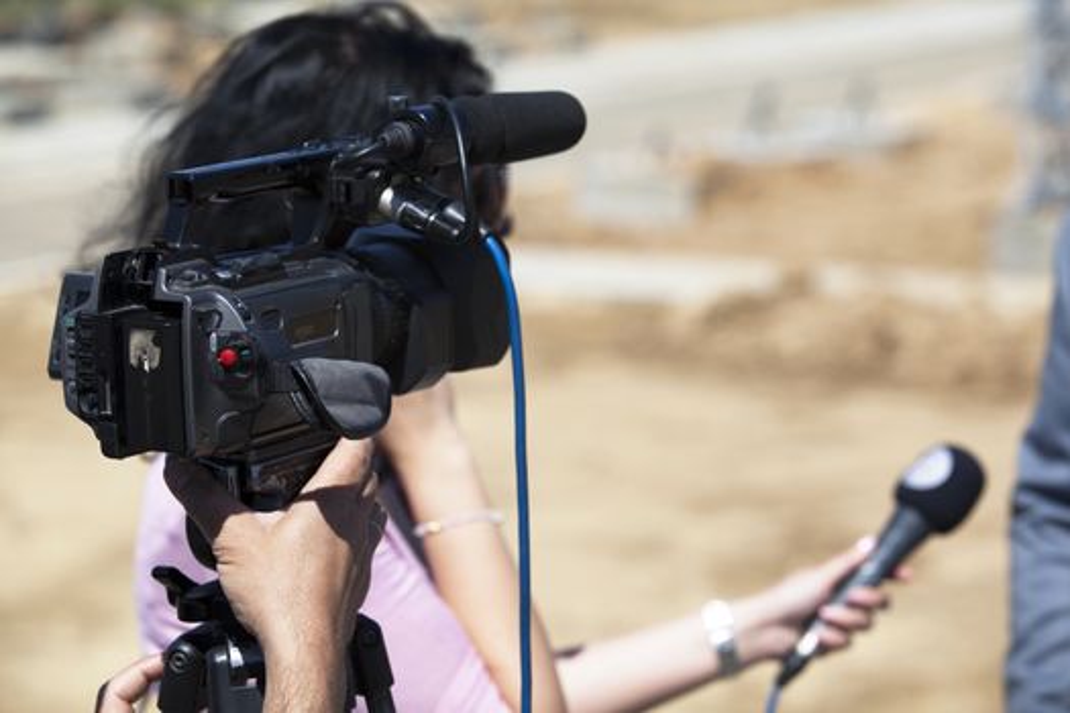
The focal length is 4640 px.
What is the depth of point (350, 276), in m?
2.980
